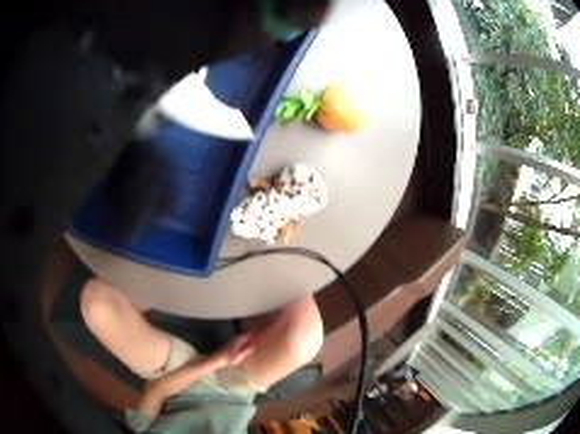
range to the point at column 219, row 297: 0.40m
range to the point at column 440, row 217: 1.13m
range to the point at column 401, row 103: 0.35m
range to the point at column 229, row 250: 0.36m
